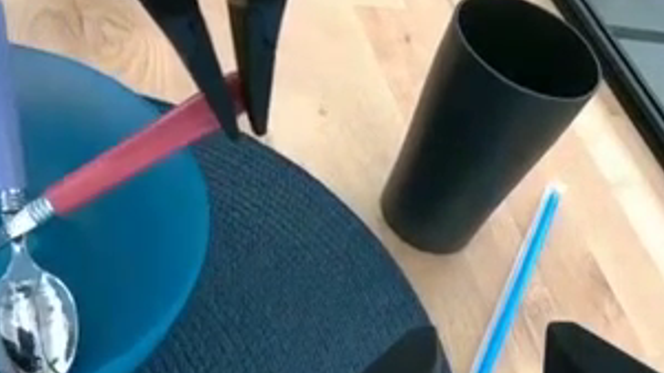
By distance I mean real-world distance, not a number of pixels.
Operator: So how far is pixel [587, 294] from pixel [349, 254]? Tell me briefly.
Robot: Best guess: 6.0 inches.
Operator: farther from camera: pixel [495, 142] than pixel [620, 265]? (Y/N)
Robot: N
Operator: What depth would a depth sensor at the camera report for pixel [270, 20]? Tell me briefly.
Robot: Looks like 11.0 inches.
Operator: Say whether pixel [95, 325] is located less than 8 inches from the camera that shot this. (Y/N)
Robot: N
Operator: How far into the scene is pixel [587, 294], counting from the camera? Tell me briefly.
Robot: About 16.3 inches from the camera.
